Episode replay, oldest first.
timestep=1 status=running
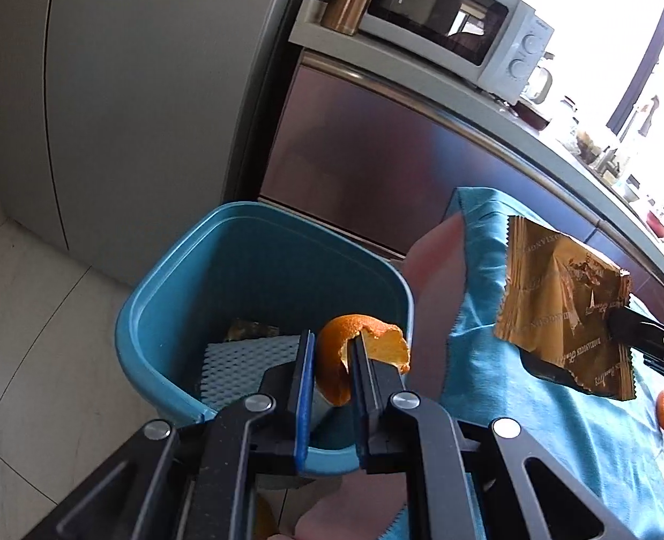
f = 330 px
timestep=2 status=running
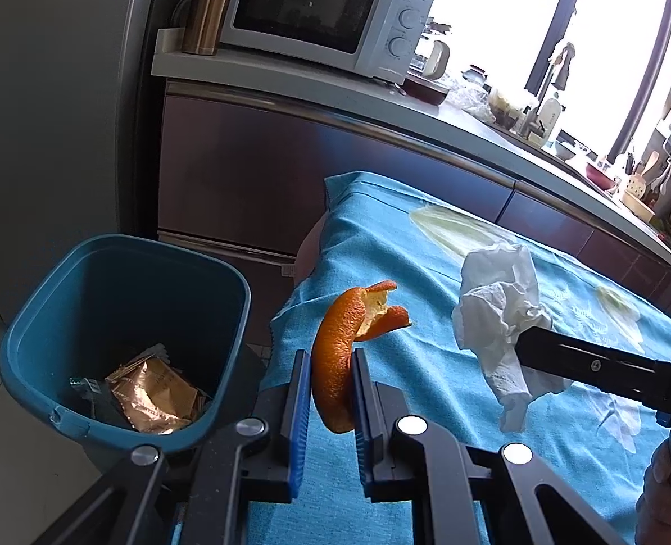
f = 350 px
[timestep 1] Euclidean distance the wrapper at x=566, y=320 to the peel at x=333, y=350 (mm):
108
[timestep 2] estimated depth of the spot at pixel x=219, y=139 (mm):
556
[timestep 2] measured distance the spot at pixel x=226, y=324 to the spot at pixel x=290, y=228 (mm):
386
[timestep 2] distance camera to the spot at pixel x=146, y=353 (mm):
316
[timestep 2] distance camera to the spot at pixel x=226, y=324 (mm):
329
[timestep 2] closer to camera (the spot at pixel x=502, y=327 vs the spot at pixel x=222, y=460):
spot at pixel x=222, y=460
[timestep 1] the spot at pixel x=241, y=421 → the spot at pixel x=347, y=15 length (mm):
599
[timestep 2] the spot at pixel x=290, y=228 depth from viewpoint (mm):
688
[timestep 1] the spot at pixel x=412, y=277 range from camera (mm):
495
